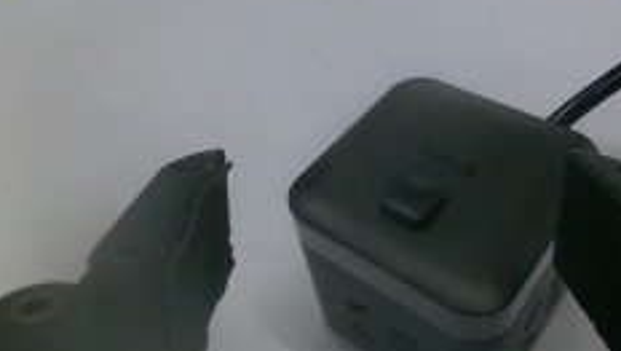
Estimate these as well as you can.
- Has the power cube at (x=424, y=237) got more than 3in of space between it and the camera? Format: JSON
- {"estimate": true}
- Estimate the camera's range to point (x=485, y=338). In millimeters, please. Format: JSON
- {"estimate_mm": 122}
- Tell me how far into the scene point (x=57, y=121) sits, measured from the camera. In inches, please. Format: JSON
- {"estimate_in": 10.8}
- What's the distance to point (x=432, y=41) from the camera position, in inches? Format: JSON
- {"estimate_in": 10.5}
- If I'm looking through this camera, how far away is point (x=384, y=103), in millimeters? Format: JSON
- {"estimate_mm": 159}
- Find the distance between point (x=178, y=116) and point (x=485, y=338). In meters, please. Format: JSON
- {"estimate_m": 0.180}
